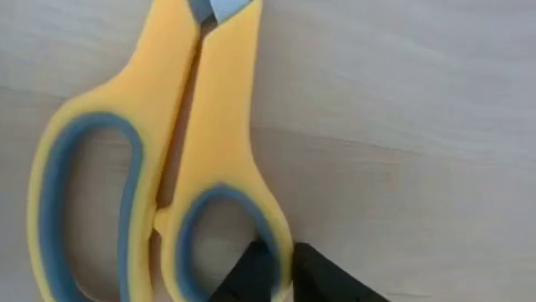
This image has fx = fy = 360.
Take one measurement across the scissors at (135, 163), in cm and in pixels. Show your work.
Physical size ≈ 6.0 cm
Edge pixels: (31, 177), (250, 149)
Apparent size = √((250 - 31)² + (177 - 149)²) = 221 px
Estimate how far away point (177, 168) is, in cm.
9.7
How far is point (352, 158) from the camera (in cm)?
10.1
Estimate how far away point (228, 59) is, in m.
0.086
